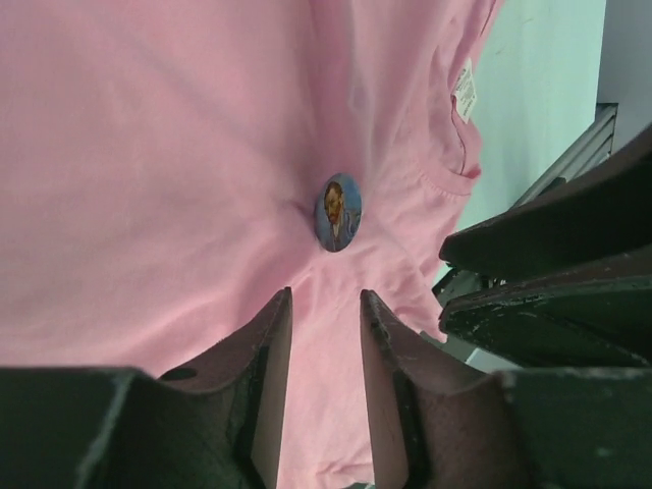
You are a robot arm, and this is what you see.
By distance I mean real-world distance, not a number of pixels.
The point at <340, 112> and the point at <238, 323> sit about 13 cm from each other.
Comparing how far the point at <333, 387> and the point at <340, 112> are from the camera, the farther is the point at <333, 387>.
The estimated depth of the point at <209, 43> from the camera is 17 cm.
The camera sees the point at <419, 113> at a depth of 27 cm.
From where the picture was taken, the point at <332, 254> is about 25 cm away.
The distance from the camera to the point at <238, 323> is 21 cm.
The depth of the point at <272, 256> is 22 cm.
